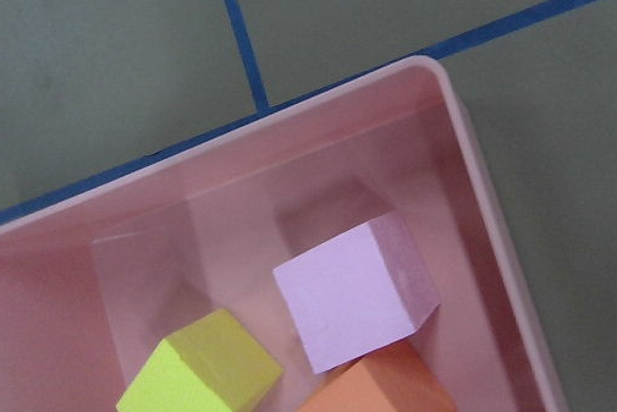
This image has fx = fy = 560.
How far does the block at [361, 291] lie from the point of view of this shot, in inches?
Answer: 11.6
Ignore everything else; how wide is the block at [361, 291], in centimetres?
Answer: 8.3
